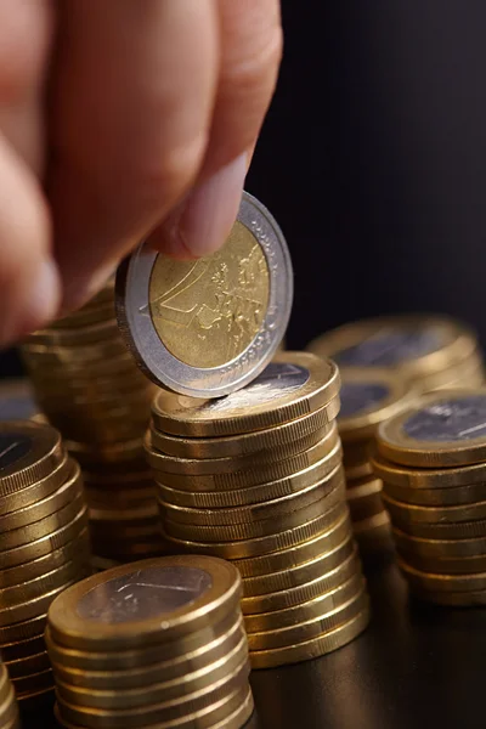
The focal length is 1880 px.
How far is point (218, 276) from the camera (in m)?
0.24
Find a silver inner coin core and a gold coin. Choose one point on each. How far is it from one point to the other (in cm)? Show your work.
Silver inner coin core: at (143, 594), depth ≈ 22.6 cm
Gold coin: at (150, 651), depth ≈ 21.5 cm
Gap across the image ≈ 0.5 cm
Depth gap = 22.6 - 21.5 = 1.1 cm
Total distance = √(gap across the image² + depth gap²) = √(0.5² + 1.1²) = 1.2 cm
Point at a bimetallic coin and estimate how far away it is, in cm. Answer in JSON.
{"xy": [208, 308], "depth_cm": 24.4}
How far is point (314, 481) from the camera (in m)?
0.24
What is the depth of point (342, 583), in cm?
24.2
